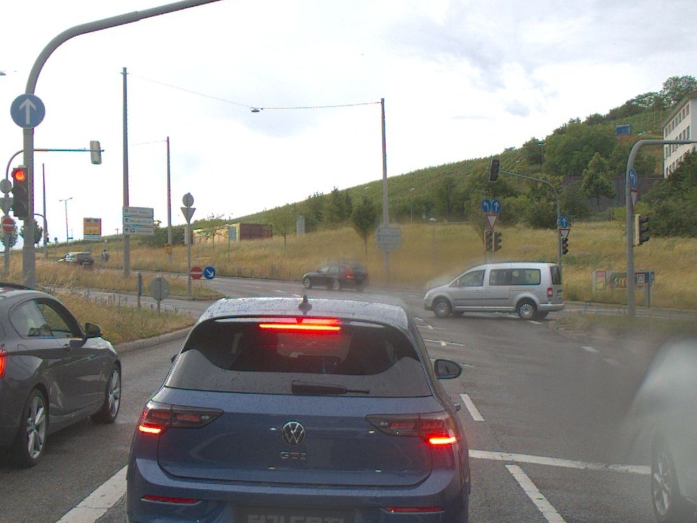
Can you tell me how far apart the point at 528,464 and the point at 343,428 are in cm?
509

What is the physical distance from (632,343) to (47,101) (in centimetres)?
1493

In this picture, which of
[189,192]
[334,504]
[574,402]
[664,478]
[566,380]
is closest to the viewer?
[334,504]

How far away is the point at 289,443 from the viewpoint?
4.66m

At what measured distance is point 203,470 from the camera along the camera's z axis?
4658mm

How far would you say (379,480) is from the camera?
15.3 ft

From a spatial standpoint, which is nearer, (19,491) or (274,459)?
(274,459)

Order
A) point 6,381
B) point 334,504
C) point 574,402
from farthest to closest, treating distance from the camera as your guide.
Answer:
point 574,402
point 6,381
point 334,504

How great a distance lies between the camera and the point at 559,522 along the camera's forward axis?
705cm

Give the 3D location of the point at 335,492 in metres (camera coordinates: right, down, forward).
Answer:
(-0.06, 1.00, 4.60)

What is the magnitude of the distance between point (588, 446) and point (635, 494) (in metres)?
2.52

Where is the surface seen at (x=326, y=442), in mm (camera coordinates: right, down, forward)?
(-103, 782, 4630)

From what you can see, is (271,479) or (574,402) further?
(574,402)

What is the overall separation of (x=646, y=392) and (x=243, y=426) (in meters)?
13.0

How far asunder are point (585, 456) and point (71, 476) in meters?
4.98

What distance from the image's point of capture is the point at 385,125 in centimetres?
6837

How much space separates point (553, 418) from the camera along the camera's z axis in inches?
507

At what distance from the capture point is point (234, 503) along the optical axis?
4671mm

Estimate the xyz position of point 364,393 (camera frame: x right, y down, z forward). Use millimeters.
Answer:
(73, 575, 4661)

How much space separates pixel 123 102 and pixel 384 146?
1841 centimetres

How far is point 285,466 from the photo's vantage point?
4.65m

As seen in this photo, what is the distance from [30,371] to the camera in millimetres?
8251

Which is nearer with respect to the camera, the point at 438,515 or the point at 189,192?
the point at 438,515
